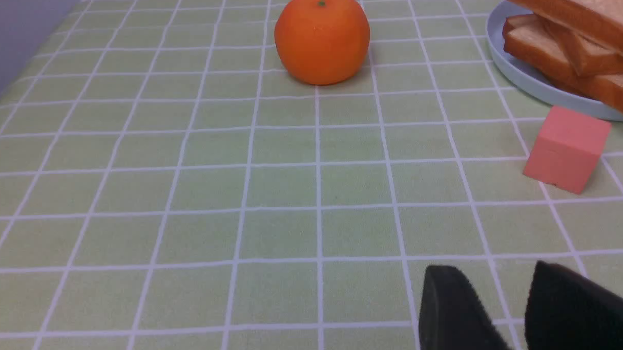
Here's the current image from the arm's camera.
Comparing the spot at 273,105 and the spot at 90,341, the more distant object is the spot at 273,105.
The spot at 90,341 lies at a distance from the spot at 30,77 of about 259 mm.
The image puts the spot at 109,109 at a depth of 345 mm.
